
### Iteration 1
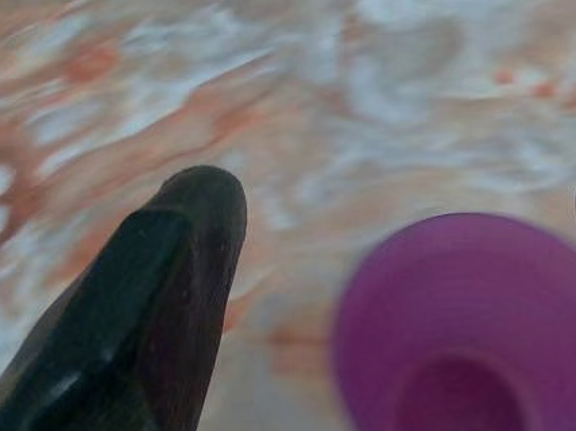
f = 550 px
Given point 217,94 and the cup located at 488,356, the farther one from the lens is point 217,94.
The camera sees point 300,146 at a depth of 11.0 in.
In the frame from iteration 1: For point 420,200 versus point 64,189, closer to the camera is point 420,200.

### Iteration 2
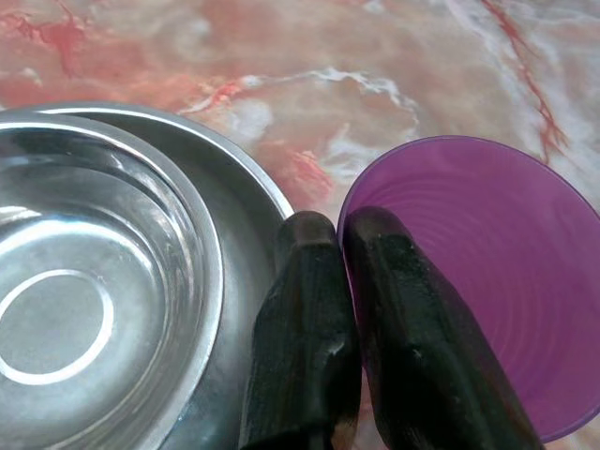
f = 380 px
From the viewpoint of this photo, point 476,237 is 5.4 in away.
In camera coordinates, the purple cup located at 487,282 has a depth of 5.4 in.

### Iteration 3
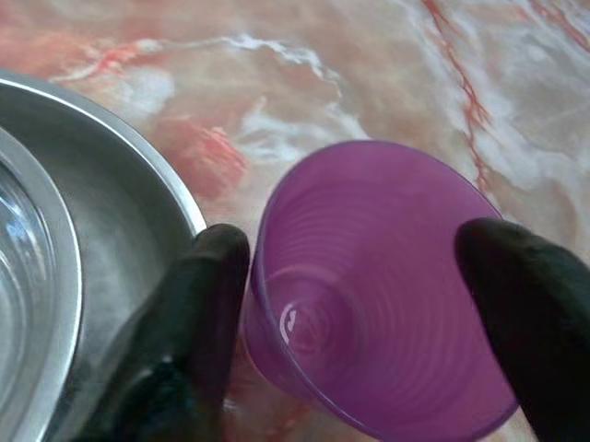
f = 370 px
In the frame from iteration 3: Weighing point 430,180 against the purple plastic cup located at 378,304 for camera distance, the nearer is point 430,180.
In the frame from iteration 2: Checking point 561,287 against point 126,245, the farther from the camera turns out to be point 126,245.
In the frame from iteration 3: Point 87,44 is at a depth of 7.6 in.
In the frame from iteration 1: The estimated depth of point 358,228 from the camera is 9.6 in.
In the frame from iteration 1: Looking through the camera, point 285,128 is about 11.4 in away.
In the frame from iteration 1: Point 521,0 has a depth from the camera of 12.5 in.
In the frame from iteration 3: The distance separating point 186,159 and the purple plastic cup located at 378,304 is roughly 4.3 in.
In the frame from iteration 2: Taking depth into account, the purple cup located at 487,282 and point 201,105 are 7.2 in apart.
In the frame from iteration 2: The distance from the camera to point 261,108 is 9.3 in.
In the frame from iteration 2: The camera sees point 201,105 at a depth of 9.0 in.
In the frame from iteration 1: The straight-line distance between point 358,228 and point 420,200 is 1.3 in.
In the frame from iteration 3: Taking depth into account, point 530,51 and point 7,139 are 15.1 in apart.
